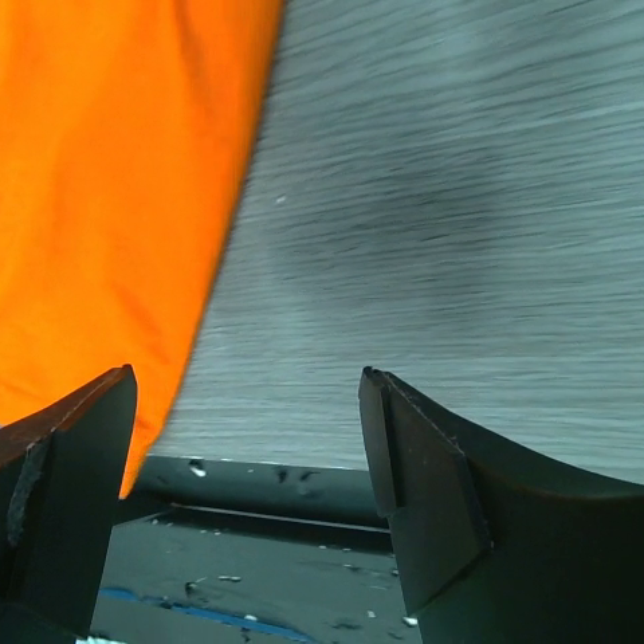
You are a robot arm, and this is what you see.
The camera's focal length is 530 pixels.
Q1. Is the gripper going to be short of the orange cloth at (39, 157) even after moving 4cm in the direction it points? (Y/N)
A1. Y

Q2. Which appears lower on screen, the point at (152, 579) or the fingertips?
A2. the point at (152, 579)

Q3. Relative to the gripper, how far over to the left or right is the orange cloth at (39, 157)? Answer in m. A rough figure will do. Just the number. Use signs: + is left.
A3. +0.08

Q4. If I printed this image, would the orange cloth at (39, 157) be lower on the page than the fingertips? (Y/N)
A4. N

